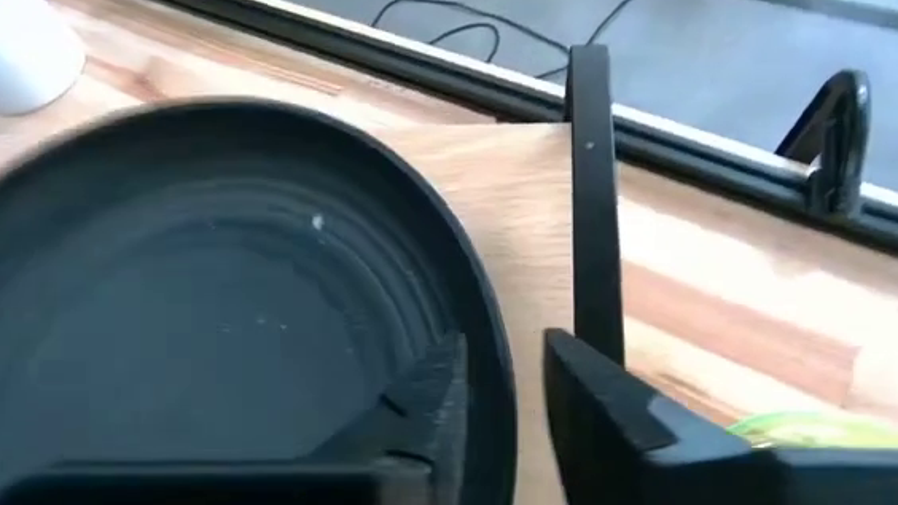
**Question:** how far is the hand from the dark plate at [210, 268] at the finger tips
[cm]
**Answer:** 10.9 centimetres, roughly.

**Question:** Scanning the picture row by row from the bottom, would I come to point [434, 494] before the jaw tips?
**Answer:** Yes.

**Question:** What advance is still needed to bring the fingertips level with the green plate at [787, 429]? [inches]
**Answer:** Roughly 4.9 inches.

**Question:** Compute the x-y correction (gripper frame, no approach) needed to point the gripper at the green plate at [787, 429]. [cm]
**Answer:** It's 16.1 centimetres right and 11.8 centimetres down.

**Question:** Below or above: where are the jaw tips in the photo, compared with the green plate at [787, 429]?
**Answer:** The jaw tips appear above the green plate at [787, 429] in the photo.

